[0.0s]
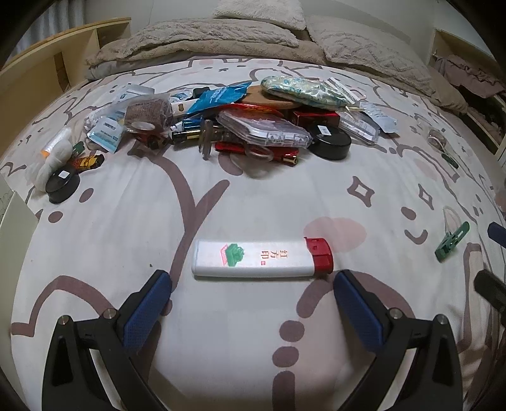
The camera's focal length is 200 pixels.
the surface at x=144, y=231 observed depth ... 0.122 metres
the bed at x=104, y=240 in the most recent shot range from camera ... 0.115 metres
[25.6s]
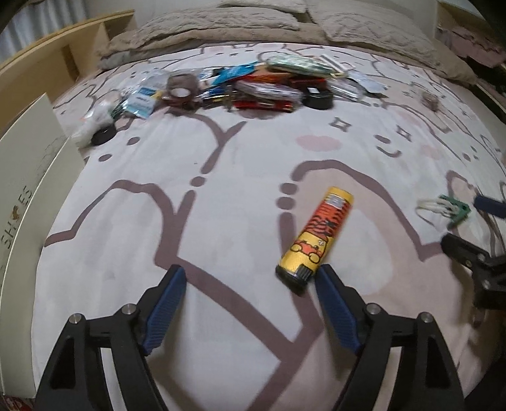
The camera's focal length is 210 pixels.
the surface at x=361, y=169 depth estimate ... 0.168 metres
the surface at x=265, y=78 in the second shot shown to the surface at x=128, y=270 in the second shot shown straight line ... 0.279 metres
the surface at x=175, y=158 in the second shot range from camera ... 0.195 metres
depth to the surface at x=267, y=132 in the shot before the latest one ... 0.140 metres
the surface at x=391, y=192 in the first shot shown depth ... 0.149 metres
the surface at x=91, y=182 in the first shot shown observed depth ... 0.156 metres
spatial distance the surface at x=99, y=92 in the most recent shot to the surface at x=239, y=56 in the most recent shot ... 0.414 metres
